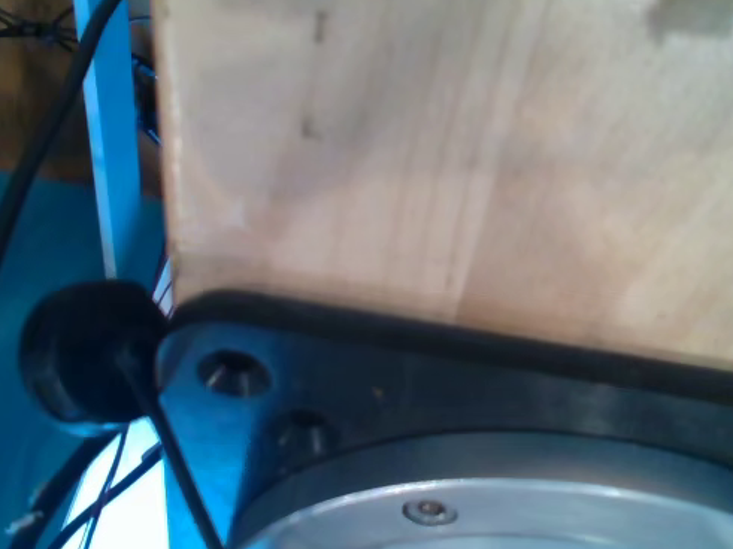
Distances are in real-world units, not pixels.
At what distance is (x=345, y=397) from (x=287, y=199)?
0.118 ft

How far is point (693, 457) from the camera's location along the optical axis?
138mm

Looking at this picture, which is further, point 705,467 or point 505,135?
point 705,467

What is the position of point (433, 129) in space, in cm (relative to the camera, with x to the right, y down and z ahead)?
(0.8, -1.8, 11.1)

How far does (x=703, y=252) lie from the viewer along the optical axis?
4.75 inches

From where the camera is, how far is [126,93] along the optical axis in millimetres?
939

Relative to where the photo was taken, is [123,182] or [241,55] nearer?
[241,55]

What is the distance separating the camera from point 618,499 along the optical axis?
5.34 inches

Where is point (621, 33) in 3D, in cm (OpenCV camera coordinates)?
(2.8, -2.6, 10.0)

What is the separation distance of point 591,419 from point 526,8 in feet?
0.214

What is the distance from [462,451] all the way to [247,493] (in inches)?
1.73

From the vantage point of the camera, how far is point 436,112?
4.29 inches

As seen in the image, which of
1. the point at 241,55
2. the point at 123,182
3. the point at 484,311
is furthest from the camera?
the point at 123,182

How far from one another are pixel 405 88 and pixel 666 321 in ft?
0.173

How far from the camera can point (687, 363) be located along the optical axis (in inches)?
5.35

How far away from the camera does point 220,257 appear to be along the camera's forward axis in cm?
13.0

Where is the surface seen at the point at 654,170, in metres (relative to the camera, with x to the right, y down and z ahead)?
(0.035, -0.013, 0.112)

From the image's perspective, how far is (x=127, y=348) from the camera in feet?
0.476

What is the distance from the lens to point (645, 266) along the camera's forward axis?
12.3 cm

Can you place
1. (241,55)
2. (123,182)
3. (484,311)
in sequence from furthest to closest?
(123,182) > (484,311) > (241,55)
